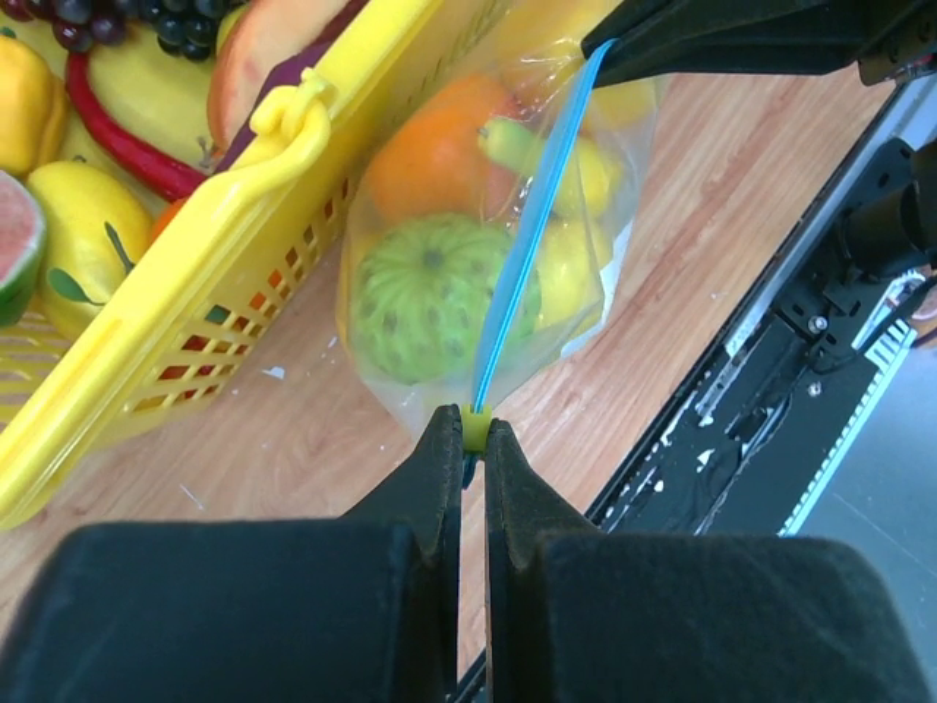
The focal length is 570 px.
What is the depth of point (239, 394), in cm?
37.4
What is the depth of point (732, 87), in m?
0.468
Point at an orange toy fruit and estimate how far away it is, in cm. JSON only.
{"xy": [431, 169], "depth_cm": 21.6}
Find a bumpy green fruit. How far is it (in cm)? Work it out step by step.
Location: (425, 284)
Edge pixels: (394, 378), (447, 214)
Size in the image = sqrt((447 - 394)^2 + (378 - 214)^2) = 172 px
Real size ≈ 6.4 cm
Depth = focal length * real size / size in the image = 570 * 6.4 / 172 = 21.2 cm
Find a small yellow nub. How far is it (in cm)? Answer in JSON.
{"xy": [476, 423], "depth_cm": 13.5}
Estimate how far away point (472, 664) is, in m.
0.104
